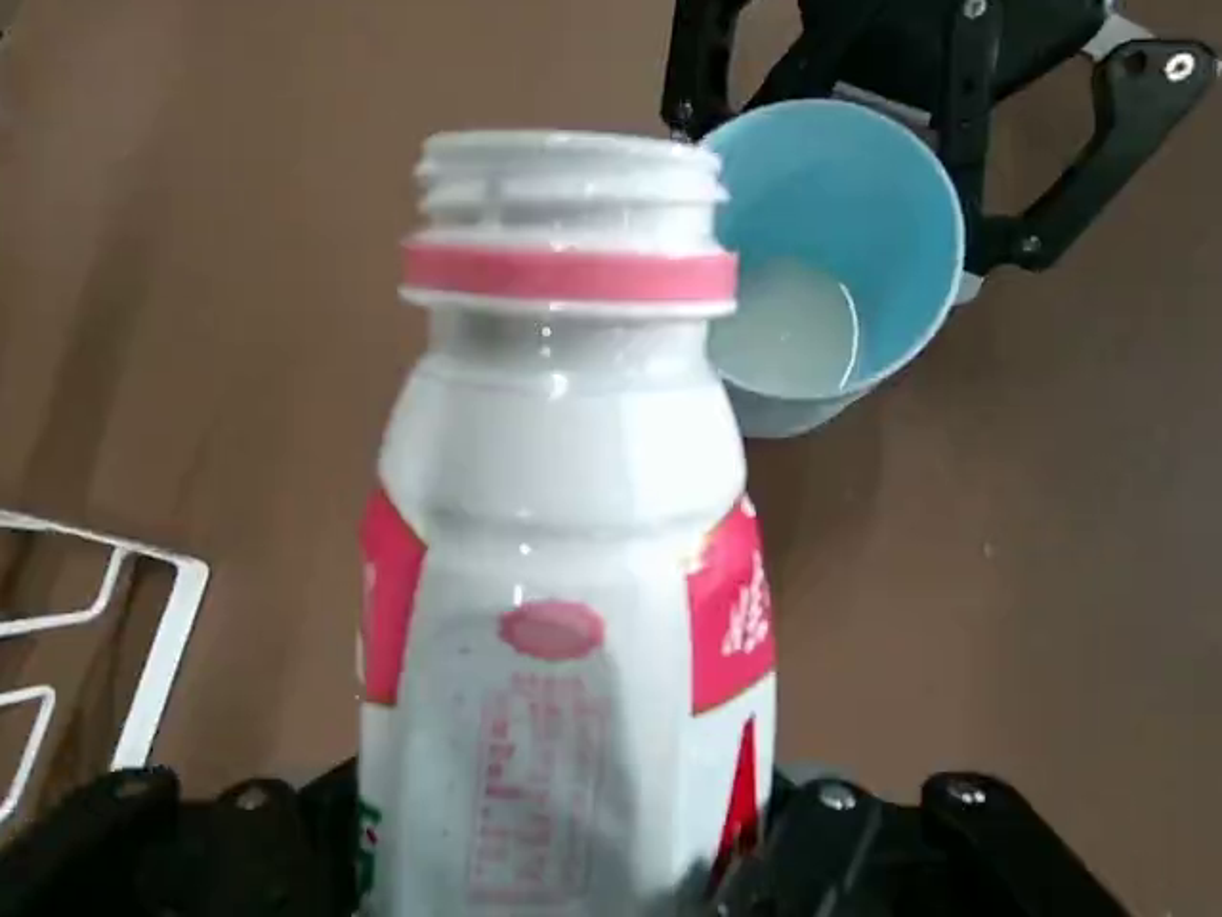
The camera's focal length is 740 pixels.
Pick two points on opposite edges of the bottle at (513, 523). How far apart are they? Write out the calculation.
Actual size: about 4.6 cm
Opposite edges: (367, 523), (757, 523)
Apparent size = 757 - 367 = 390 px
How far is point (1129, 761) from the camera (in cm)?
22.6
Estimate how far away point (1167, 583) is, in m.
0.23
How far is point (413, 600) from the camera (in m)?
0.08
